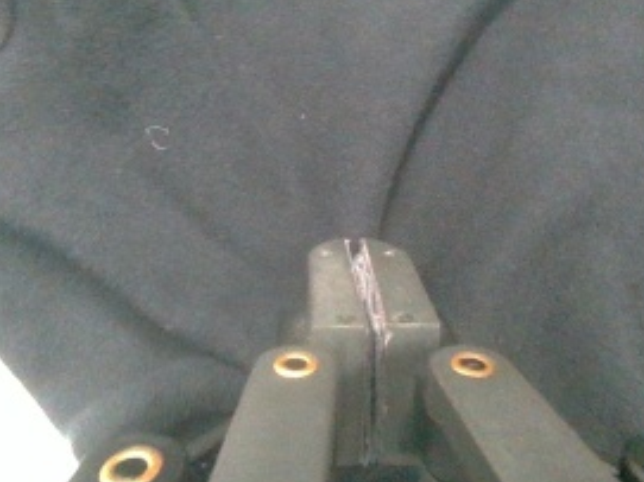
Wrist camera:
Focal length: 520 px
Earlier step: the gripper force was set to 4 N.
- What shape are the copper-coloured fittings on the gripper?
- Round rings
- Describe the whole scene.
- A dark gripper with its jaws together reaches in from the bottom of the view. Behind it is a dark, wrinkled cloth that fills most of the picture, with a bright white area at the lower left.
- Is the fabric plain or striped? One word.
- Plain
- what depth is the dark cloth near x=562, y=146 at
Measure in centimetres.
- The depth at the dark cloth near x=562, y=146 is 15.1 centimetres.
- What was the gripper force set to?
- The gripper force was set to 4 N.
